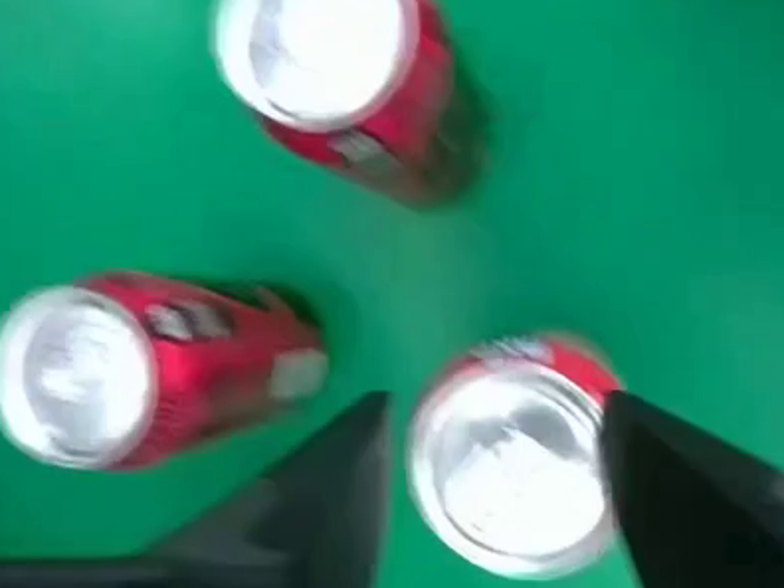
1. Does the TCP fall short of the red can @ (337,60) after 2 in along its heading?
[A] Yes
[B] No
[A] Yes
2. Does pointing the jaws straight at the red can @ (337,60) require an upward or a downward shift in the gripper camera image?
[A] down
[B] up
[B] up
